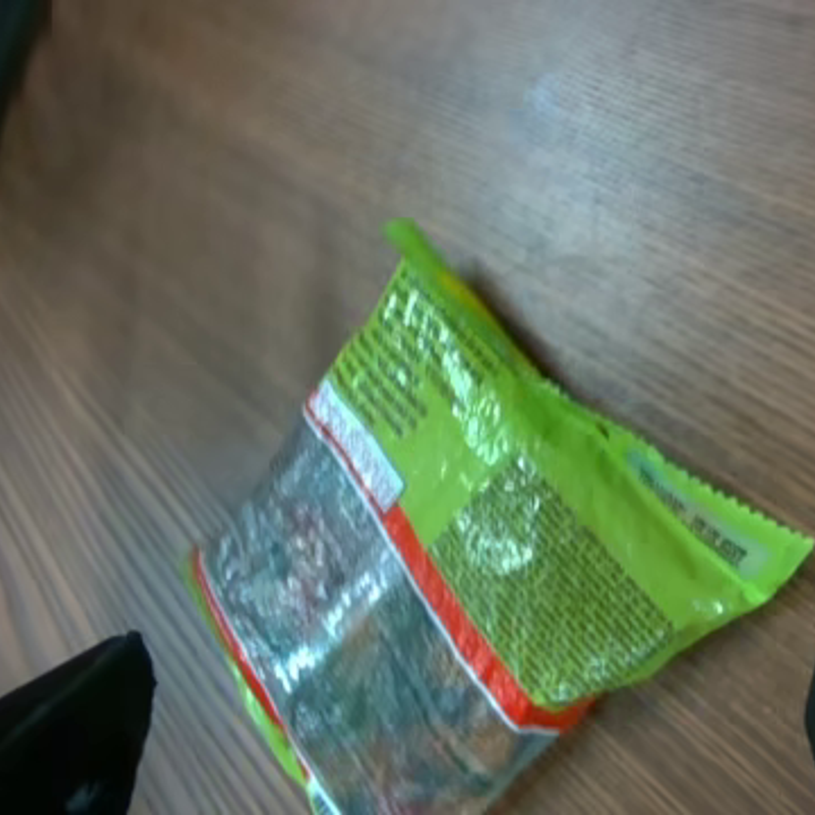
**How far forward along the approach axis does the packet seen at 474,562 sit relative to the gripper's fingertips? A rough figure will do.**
9 centimetres

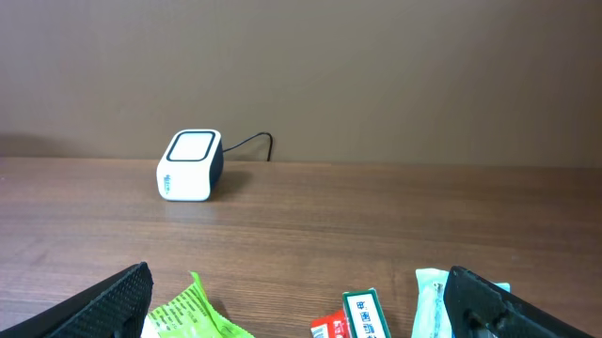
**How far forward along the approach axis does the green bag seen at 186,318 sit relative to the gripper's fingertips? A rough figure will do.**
11 centimetres

